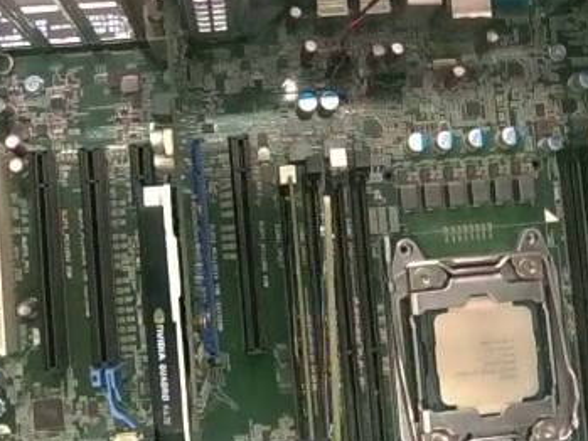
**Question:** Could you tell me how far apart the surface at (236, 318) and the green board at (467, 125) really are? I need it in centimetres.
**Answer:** Best guess: 13.1 cm.

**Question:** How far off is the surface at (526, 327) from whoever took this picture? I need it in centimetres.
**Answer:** The camera is 28.2 cm from the surface at (526, 327).

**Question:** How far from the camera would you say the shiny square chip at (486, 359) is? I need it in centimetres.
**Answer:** About 27.9 cm.

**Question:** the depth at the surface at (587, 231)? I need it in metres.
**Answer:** I'd estimate 0.294 m.

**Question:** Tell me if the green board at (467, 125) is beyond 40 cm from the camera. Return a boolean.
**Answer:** false

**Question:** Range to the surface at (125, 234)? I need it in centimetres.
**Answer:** 27.8 cm or so.

